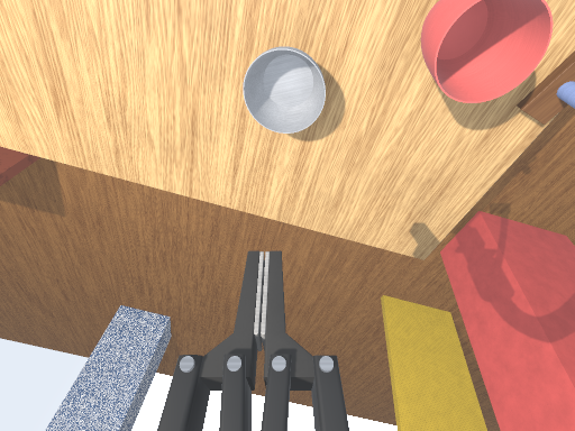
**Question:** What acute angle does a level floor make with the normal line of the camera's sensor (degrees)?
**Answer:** Around 48 deg.

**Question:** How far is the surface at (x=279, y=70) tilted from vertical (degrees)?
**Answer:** Around 90 deg.

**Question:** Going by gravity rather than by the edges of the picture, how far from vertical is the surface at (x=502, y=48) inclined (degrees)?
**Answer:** Around 6 deg.

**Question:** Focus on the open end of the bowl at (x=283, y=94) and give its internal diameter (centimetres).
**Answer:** Around 8.8 cm.

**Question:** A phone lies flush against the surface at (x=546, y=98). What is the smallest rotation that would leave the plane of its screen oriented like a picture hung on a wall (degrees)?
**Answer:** Around 89 deg.

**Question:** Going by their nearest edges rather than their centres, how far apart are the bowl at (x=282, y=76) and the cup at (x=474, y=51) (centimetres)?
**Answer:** Around 9.5 cm.

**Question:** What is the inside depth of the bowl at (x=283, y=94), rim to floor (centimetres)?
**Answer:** Around 4.1 cm.

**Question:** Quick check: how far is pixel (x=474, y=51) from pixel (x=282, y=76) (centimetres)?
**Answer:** Around 20.2 cm.

